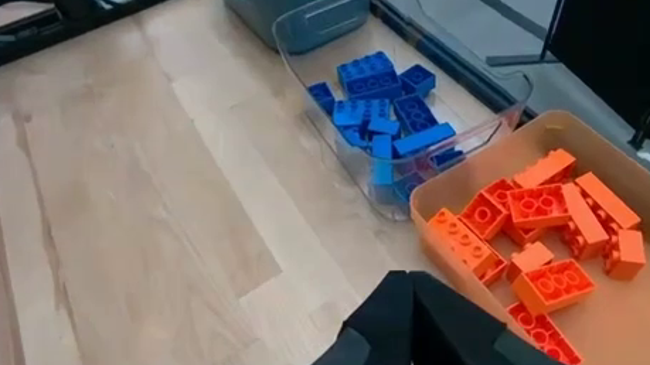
What's the real length of the small orange block at <625, 251>, longest dimension? Use a full sentence. -> The longest visible dimension of the small orange block at <625, 251> is 4.2 cm.
What's the range from the camera to the orange brick at <612, 210>? Use a full sentence. -> Seen from the camera, the orange brick at <612, 210> lies at a depth of 40.5 cm.
Find the distance between the orange-red block at <545, 335> and the small orange block at <625, 251>. Use a full sentence. -> Taking depth into account, the orange-red block at <545, 335> and the small orange block at <625, 251> are 10.3 cm apart.
